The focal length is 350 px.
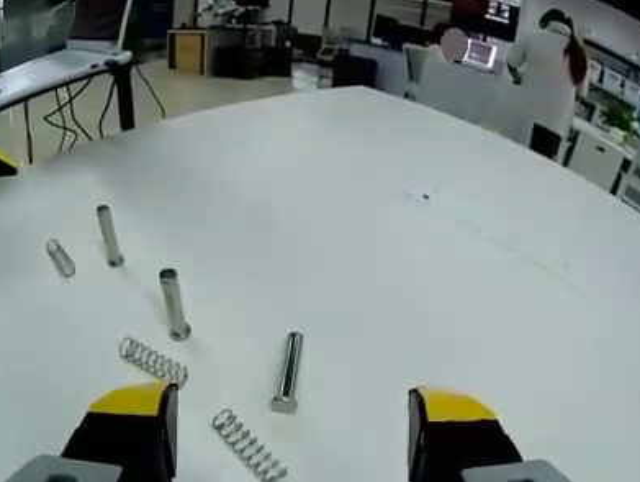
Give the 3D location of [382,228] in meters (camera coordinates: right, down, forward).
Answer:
(0.070, -0.014, 0.385)

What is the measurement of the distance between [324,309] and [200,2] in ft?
22.553

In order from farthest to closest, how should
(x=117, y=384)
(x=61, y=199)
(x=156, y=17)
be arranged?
(x=156, y=17) > (x=61, y=199) > (x=117, y=384)

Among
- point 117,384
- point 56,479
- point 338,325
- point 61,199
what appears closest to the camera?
point 56,479

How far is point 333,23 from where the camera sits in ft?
17.313

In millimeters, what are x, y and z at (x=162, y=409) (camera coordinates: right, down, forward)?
(-44, 49, 84)

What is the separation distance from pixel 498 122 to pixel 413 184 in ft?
2.840

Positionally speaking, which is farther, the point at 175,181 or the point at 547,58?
the point at 547,58

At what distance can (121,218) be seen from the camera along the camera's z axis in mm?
333

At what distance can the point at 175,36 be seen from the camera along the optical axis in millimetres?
4528

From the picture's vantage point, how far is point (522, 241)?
414 mm

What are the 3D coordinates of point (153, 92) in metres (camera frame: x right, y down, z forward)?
(-1.933, -1.763, 3.471)

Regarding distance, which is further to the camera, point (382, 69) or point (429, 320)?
point (382, 69)

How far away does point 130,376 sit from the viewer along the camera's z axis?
195mm

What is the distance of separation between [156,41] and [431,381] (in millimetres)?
6694

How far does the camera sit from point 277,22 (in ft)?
16.678

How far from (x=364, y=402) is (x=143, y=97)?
14.437 ft

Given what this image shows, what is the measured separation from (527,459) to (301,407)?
6.75 inches

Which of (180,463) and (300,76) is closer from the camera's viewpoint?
(180,463)

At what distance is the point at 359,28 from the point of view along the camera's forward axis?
16.910 feet

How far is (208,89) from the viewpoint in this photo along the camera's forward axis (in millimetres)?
4044

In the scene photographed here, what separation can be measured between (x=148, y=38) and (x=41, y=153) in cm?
404.2

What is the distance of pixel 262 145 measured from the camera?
538 millimetres
